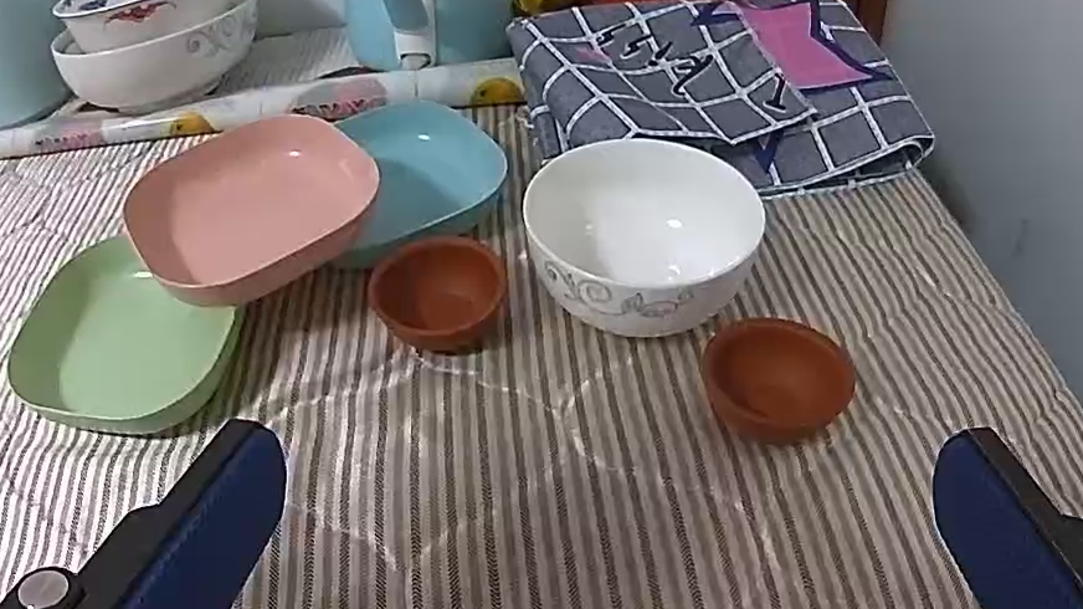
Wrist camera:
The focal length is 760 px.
Width-wise, the white bowl seen at (646,234) comes in at 11.8 cm.
Comparing the smaller brown bowl seen at (778,380) and the white bowl seen at (646,234), the more distant object is the white bowl.
Measured from the camera, the farther of the pink plate seen at (246,211) and the blue plate seen at (440,167) is the blue plate.
